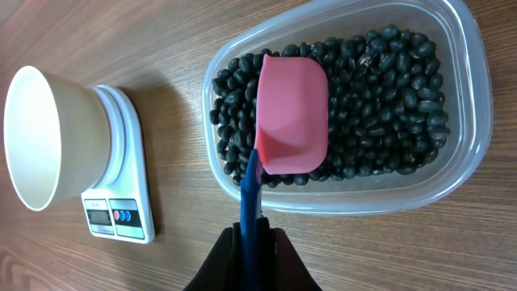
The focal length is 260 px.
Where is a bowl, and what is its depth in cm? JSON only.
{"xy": [388, 193], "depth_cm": 13.7}
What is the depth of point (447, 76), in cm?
13.9
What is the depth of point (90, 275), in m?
0.454
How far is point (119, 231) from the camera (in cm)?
36.6
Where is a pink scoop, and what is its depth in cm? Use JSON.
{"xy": [292, 138], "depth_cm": 13.7}
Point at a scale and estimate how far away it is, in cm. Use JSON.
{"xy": [115, 200], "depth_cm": 35.6}
